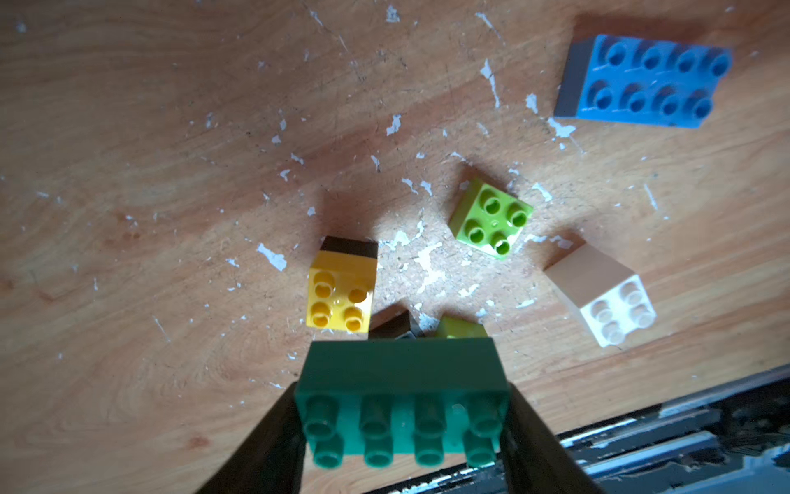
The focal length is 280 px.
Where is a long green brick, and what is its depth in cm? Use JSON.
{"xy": [388, 397], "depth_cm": 7.8}
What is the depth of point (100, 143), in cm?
14.1
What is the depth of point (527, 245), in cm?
17.5
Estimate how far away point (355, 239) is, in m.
0.17
